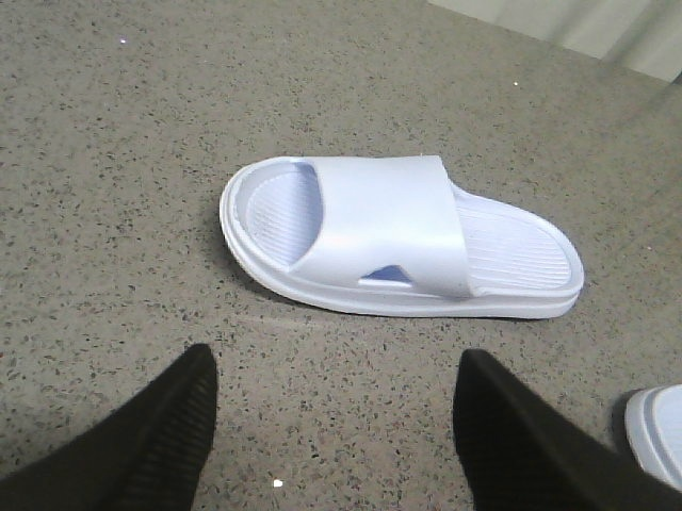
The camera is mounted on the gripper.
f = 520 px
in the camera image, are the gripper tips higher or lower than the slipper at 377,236 lower
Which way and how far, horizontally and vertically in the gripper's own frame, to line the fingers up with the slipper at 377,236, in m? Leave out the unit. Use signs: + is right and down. [0.021, 0.025]
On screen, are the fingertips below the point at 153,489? no
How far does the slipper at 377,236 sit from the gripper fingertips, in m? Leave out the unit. 0.160
